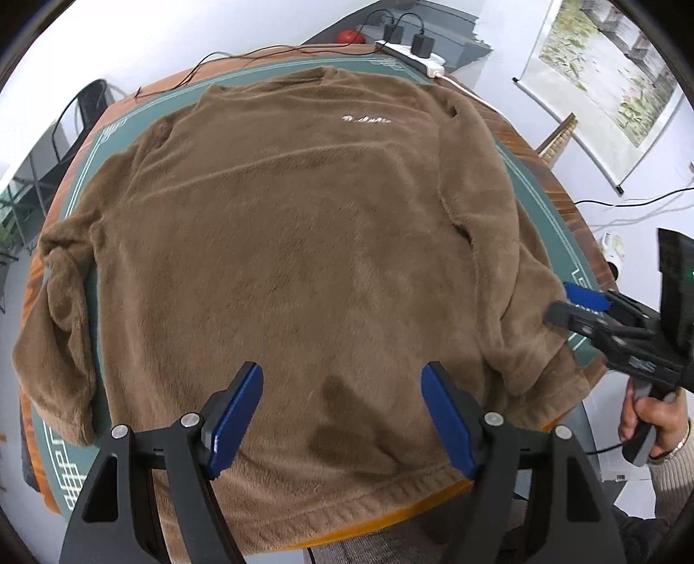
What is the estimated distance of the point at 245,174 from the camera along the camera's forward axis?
248 millimetres

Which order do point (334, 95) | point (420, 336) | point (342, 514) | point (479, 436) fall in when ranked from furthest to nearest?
point (334, 95) > point (420, 336) > point (342, 514) > point (479, 436)

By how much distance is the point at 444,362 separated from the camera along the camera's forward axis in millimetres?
190

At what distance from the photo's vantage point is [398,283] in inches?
8.45

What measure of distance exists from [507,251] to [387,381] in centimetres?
15.0

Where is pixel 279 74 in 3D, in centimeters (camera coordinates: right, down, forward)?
(-12.7, -44.2, 38.5)

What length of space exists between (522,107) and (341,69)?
1178 millimetres

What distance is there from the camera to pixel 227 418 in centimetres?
7.5

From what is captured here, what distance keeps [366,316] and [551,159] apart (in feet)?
4.24

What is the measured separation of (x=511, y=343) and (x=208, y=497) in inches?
8.51

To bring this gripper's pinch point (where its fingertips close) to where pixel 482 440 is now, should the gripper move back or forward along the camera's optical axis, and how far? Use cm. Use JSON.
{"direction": "back", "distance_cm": 6.6}

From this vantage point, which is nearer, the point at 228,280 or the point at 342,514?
the point at 342,514

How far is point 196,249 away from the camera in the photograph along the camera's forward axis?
21.5cm

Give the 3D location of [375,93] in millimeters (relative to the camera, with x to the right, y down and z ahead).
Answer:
(52, -317, 329)

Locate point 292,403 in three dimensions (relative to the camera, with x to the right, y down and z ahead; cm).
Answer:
(-3.5, 7.5, 17.6)

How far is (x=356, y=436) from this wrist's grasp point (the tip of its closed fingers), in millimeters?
73

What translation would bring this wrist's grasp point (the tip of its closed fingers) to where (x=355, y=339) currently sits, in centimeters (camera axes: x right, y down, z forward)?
(1.0, -0.3, 6.4)

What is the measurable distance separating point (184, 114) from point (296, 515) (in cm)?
51.6

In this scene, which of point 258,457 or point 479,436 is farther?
point 258,457

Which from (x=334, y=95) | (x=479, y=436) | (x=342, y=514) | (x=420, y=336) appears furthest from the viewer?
(x=334, y=95)

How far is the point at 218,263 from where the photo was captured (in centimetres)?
21.2

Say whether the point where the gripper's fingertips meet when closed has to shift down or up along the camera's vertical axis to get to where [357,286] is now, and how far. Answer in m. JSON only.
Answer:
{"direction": "up", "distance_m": 0.042}

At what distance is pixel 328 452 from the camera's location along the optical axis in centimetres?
16.2

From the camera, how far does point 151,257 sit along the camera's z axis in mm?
209

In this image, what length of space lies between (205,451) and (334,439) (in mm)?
122

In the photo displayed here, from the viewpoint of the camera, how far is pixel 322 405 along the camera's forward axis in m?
0.18
